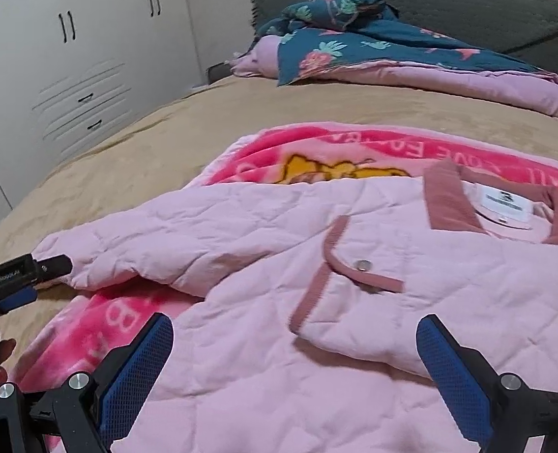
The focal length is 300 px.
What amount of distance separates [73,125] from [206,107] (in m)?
1.26

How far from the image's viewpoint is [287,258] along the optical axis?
0.29 metres

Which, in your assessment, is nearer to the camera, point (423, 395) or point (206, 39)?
point (423, 395)

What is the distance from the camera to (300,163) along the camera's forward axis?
19.99 inches

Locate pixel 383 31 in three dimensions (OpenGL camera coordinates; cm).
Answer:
(43.9, 85.3, -105.7)

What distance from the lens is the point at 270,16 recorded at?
5.579ft

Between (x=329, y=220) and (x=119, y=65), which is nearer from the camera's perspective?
(x=329, y=220)

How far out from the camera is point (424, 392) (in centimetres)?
17.2

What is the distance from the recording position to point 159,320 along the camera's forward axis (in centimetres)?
10.2

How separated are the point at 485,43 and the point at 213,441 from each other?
6.530ft

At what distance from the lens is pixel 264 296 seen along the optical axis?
261 mm

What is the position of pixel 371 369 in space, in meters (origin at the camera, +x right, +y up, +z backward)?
(0.066, -0.104, -0.194)

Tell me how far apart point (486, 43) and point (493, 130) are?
1.17 metres

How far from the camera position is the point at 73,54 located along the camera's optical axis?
1415mm

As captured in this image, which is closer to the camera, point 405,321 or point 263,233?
point 405,321

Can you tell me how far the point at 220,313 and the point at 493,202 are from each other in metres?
0.35

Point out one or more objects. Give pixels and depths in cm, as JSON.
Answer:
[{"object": "teal floral quilt", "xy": [371, 49], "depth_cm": 98.1}, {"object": "grey headboard", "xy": [468, 5], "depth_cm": 112.4}, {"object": "bright pink cartoon blanket", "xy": [346, 151], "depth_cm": 51.2}, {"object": "pale pink quilted jacket", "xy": [395, 329], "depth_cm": 19.0}]

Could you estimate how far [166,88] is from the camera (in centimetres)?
224.0
